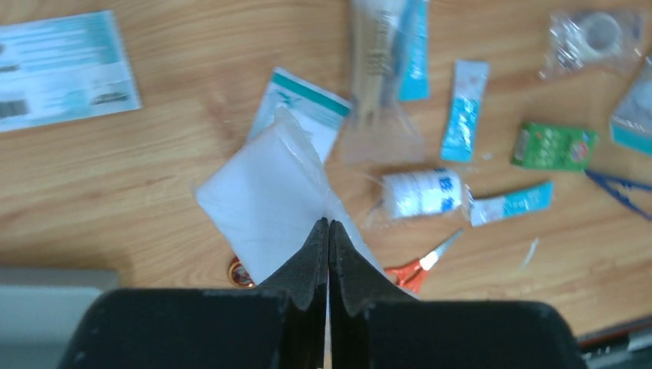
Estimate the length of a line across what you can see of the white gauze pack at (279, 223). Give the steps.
Real span ≈ 5.8 cm
Edge pixels: (235, 253), (331, 190)
Apparent span = √((331 − 235)² + (253 − 190)²) = 115 px
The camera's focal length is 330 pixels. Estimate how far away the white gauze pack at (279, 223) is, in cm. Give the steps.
Depth = focal length × real span / apparent span = 330 × 5.8 / 115 = 16.6 cm
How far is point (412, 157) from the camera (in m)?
0.26
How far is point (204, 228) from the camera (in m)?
0.25
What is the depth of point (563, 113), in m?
0.27
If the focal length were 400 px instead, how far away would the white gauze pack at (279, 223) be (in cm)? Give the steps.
Depth = focal length × real span / apparent span = 400 × 5.8 / 115 = 20.2 cm
